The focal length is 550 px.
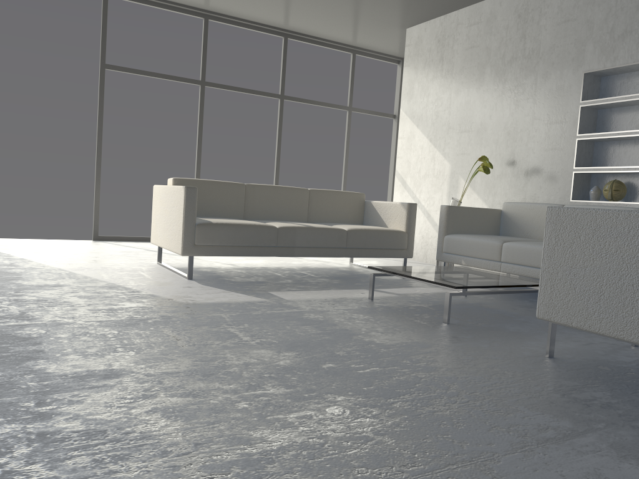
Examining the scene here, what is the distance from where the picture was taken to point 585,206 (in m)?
3.92

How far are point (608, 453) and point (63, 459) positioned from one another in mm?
1220

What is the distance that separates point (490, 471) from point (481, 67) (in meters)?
4.58

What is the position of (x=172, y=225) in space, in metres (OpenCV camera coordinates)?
(-0.97, -0.09, 3.65)

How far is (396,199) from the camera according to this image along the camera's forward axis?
20.1ft

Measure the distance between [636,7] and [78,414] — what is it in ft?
14.1

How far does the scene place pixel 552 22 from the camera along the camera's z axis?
446cm

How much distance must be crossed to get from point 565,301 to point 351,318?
993 millimetres

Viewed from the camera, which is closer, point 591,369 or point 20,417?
point 20,417

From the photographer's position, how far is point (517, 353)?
2207 millimetres

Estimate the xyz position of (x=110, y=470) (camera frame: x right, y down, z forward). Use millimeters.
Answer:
(-408, 451, 1079)

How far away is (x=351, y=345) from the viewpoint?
2.15 m

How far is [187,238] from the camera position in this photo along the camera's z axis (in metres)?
3.47

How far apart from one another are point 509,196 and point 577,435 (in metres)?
3.62

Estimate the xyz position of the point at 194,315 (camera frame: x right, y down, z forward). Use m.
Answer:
(-0.56, 0.34, 2.49)

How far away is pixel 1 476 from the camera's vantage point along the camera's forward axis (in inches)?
40.6

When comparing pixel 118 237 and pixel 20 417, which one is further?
pixel 118 237

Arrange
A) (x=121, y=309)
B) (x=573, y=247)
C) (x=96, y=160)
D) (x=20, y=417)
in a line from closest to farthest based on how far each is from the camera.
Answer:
(x=20, y=417), (x=573, y=247), (x=121, y=309), (x=96, y=160)

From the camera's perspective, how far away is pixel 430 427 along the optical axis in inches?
55.2

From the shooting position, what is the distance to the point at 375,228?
424 cm

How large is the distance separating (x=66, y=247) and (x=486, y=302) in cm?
356

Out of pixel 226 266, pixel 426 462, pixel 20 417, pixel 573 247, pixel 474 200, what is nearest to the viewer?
pixel 426 462

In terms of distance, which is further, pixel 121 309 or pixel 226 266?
pixel 226 266
